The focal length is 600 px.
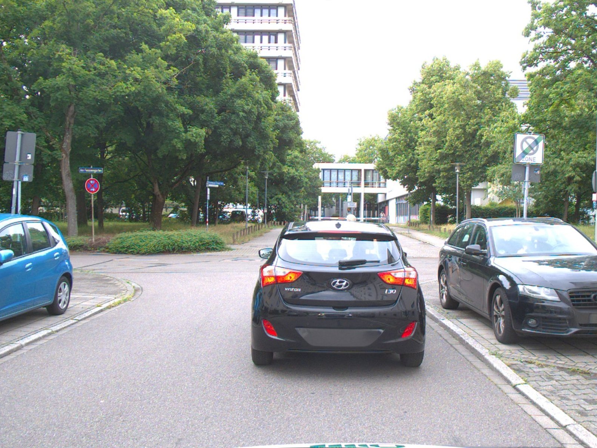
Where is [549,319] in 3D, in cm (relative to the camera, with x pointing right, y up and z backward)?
(272, -98, -643)

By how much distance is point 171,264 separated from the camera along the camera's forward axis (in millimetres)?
20048

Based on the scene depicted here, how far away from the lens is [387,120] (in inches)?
2097

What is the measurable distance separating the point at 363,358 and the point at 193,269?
12526 millimetres

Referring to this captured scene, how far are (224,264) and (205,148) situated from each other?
1566 cm

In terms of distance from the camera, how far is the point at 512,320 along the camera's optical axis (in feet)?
22.6

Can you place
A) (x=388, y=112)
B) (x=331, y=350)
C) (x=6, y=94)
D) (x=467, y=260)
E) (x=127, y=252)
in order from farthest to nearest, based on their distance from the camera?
1. (x=388, y=112)
2. (x=6, y=94)
3. (x=127, y=252)
4. (x=467, y=260)
5. (x=331, y=350)

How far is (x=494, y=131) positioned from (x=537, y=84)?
825cm

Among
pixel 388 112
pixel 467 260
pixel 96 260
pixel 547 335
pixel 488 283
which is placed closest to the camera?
pixel 547 335

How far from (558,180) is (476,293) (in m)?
37.8

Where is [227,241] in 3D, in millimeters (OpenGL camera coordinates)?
(-3656, -851, -31342)

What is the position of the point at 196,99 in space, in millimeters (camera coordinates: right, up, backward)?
(-5158, 5966, -30588)

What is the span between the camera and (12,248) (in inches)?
379

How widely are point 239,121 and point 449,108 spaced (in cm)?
2082

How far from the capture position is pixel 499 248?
7.89m

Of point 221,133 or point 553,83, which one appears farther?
point 221,133

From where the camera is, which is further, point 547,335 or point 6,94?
point 6,94

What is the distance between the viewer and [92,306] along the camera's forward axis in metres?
10.6

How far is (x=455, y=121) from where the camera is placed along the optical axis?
43.1 meters

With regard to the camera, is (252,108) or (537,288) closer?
(537,288)

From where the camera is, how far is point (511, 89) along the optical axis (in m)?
43.2

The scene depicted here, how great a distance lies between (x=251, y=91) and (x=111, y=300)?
20.3 m

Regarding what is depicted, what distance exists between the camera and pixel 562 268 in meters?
6.79
